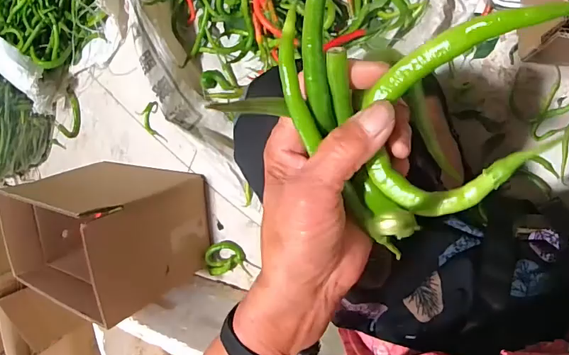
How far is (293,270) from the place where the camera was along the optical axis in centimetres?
23.2

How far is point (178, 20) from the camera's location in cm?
85.8

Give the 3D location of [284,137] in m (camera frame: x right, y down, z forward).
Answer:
(0.000, -0.022, 0.244)

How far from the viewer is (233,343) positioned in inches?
11.32

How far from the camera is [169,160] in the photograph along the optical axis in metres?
0.945

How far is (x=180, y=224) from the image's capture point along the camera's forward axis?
2.778 ft

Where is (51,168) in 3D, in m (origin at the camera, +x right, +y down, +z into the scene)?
(-0.760, -0.014, 1.259)

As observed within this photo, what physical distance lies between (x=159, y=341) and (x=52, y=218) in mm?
471

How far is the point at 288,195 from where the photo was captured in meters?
0.220

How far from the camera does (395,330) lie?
371mm

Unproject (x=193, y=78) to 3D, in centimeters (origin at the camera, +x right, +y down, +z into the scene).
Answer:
(-18.8, -19.1, 84.7)

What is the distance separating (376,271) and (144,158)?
2.502 feet

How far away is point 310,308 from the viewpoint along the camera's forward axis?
254 millimetres

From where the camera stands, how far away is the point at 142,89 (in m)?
0.937
